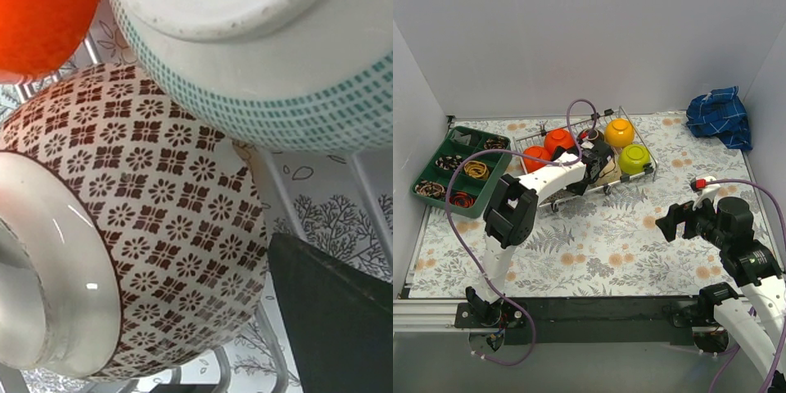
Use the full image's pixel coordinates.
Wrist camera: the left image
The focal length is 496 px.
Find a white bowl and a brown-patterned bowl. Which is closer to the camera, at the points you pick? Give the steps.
White bowl: at (329, 4), depth: about 7.7 cm
Brown-patterned bowl: at (140, 194), depth: about 12.6 cm
Compare the depths: 7.7 < 12.6
Closer to the camera: white bowl
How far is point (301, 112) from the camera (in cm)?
9.5
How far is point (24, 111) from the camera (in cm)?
14.9
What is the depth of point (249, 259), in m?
0.137
